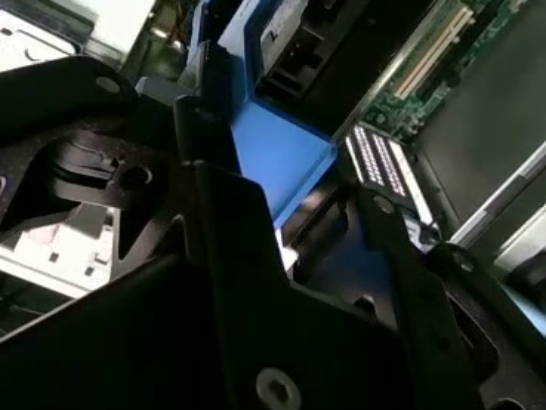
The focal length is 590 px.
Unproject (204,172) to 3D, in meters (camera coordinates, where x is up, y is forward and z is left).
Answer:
(0.005, 0.095, 0.011)

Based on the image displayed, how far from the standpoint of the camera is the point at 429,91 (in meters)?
0.485

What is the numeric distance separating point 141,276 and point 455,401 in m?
0.046

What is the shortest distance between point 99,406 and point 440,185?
1.342 ft

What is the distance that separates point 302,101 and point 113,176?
5.0 centimetres

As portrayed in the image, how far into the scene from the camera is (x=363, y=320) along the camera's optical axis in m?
0.091

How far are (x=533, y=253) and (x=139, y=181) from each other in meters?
0.600

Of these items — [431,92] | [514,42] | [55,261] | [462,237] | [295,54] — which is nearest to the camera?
[295,54]

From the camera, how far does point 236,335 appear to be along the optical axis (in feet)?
0.238

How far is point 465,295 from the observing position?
0.120 metres

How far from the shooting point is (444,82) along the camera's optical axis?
1.588 ft

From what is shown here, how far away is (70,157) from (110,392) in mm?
49

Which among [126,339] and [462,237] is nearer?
[126,339]

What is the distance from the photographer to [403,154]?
500 mm

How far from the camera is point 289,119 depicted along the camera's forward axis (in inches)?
5.24

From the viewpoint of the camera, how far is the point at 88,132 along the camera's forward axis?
3.92 inches

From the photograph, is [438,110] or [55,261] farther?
[55,261]

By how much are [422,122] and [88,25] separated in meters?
0.310

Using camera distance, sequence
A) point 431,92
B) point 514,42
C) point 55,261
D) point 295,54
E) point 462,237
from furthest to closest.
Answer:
point 55,261
point 431,92
point 514,42
point 462,237
point 295,54

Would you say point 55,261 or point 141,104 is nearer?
point 141,104

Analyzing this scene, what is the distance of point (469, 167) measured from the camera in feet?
1.362

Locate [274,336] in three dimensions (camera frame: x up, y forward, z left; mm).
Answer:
(-17, 76, 0)

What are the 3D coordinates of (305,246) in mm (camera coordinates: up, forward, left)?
(-9, 136, -7)
